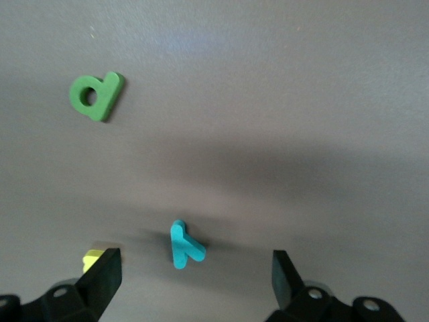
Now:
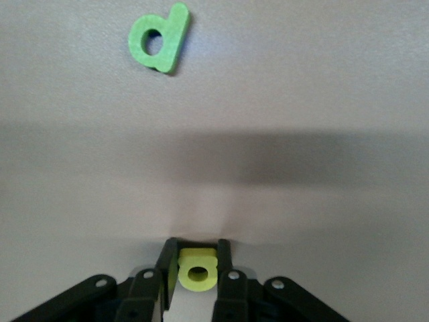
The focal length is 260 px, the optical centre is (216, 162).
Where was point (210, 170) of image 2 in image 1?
[128, 200]
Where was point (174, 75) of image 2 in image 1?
[108, 122]
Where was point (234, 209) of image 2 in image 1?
[143, 233]
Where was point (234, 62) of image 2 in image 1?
[155, 121]
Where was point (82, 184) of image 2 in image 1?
[21, 192]
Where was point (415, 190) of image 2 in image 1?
[287, 243]
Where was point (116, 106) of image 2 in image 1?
[57, 137]
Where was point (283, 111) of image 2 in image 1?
[190, 165]
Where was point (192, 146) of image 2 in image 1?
[115, 179]
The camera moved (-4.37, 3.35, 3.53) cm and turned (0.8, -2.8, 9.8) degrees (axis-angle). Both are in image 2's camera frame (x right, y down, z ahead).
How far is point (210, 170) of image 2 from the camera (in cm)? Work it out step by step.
Same point in image 1: (128, 200)
Lens distortion: small
Without the rotation = (128, 200) rotated by (-0.8, 2.8, -9.8) degrees = (150, 216)
Shift in x = 150 - 210 = -60 px
Pixels from centre = 150 - 216 = -66 px
Depth = (focal length * move right - pixels from centre * move ahead) / shift = (260 * (-4.37) - (-66) * 3.53) / (-60) = (-1136.2 - (-232.98)) / (-60) = -903.22 / (-60) = 15.1 cm
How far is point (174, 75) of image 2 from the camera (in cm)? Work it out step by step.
Same point in image 1: (108, 122)
Lens distortion: small
Without the rotation = (108, 122) rotated by (-0.8, 2.8, -9.8) degrees = (118, 144)
Shift in y = 144 - 75 = 69 px
Pixels from centre = 144 - 162 = -18 px
Depth = (focal length * move down - pixels from centre * move ahead) / shift = (260 * 3.35 - (-18) * 3.53) / 69 = (871 - (-63.54)) / 69 = 934.54 / 69 = 13.5 cm
